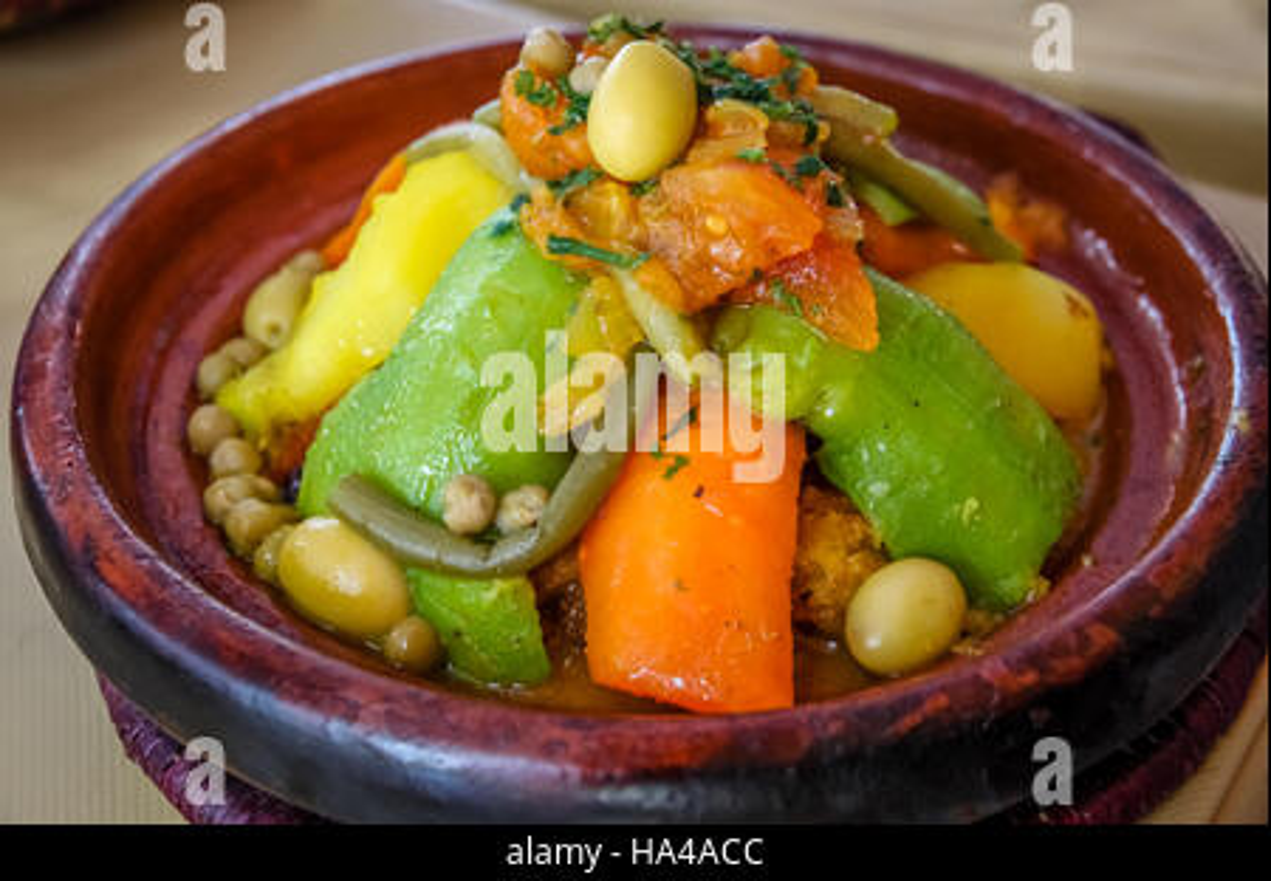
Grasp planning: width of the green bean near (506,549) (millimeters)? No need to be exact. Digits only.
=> 6
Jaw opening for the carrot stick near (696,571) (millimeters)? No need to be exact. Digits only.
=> 39
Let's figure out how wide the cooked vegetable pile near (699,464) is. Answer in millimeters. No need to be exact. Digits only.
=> 177
